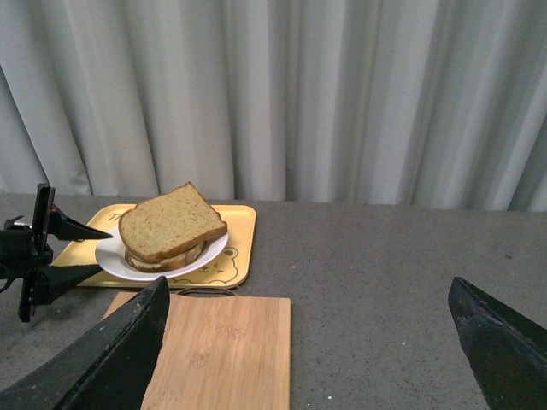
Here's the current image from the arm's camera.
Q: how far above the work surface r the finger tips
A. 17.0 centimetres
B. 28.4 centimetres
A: B
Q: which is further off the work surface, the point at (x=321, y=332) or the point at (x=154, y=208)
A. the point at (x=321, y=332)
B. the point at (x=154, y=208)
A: B
